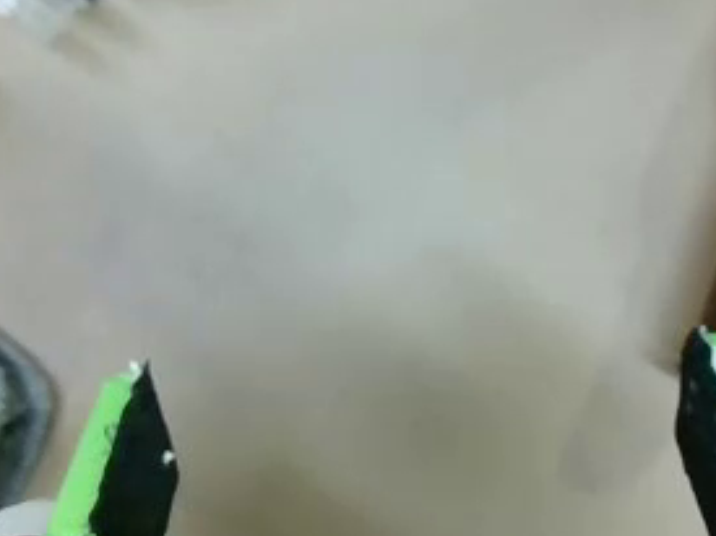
Operator: Where along the depth axis is the surface at <22, 482>, counting from the camera? Use a full sentence.
Robot: Along the camera's viewing axis, the surface at <22, 482> is 24.3 centimetres out.
Operator: What's the depth to the surface at <128, 196>? Use a full sentence.
Robot: The surface at <128, 196> is at a depth of 24.8 centimetres.
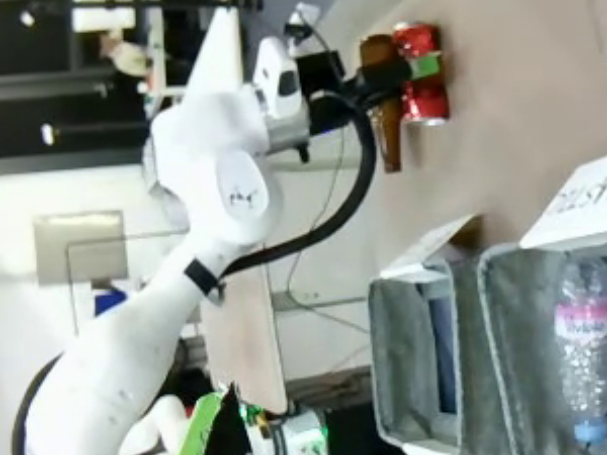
Operator: Where along the depth axis is the surface at <27, 35>, counting from the camera? Use a full sentence.
Robot: Along the camera's viewing axis, the surface at <27, 35> is 574.5 centimetres out.
Operator: What's the depth to the surface at <529, 33>? Use a full sentence.
Robot: The surface at <529, 33> is at a depth of 71.3 centimetres.
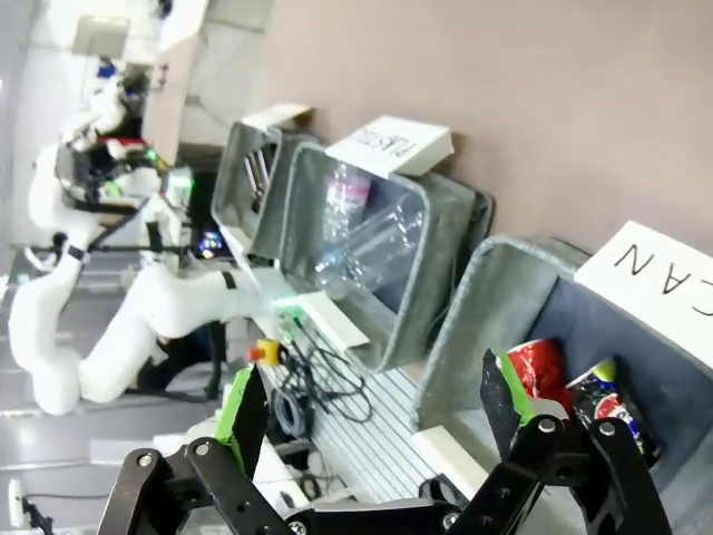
Operator: Where along the depth axis is the surface at <544, 426>, counting from the camera? Use a full sentence.
Robot: Along the camera's viewing axis, the surface at <544, 426> is 10.0 centimetres out.
Operator: What's the depth to the surface at <12, 187>? Use a full sentence.
Robot: The surface at <12, 187> is at a depth of 385.1 centimetres.
